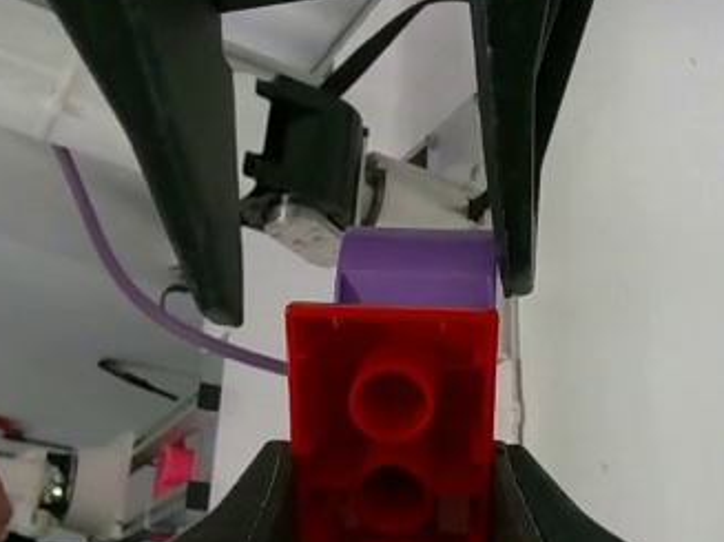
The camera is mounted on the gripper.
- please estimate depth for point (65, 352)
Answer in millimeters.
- About 1857 mm.
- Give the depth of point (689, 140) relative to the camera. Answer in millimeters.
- Close to 414 mm.
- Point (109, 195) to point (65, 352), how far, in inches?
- They're about 25 in apart.
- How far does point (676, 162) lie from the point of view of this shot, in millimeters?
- Maybe 418 mm.
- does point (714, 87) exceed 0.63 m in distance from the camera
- no
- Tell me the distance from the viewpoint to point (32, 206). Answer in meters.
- 1.38 m from the camera.
